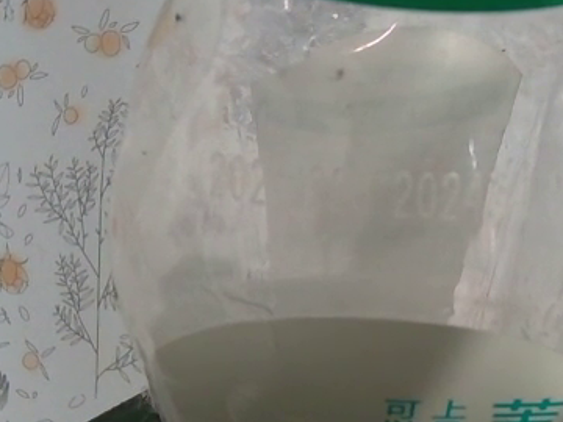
If I'm looking through this camera, how far away is the surface at (89,175)?
(1) 0.336 m
(2) 1.070 m
(3) 0.728 m
(4) 0.495 m
Answer:
(1)
What's the distance from my viewpoint to the surface at (41,375)?
(1) 0.180 m
(2) 0.096 m
(3) 0.337 m
(4) 0.631 m
Answer:
(3)
From this vantage point, how far off is the surface at (21,136)?
(1) 1.453 m
(2) 0.710 m
(3) 2.971 m
(4) 0.347 m
Answer:
(4)
What's the distance from my viewpoint to the surface at (97,338)?
(1) 0.688 m
(2) 1.434 m
(3) 0.330 m
Answer:
(3)
Checking: how far is the surface at (35,402) from the surface at (97,338)?
(1) 0.026 m
(2) 0.052 m
Answer:
(2)
what is distance of the surface at (60,24) to the camera
(1) 0.707 m
(2) 0.345 m
Answer:
(2)
Need depth of the surface at (68,289) from the camera.
(1) 0.726 m
(2) 0.155 m
(3) 1.570 m
(4) 0.336 m
Answer:
(4)
depth of the surface at (35,402)
(1) 1.171 m
(2) 2.183 m
(3) 0.629 m
(4) 0.337 m
Answer:
(4)
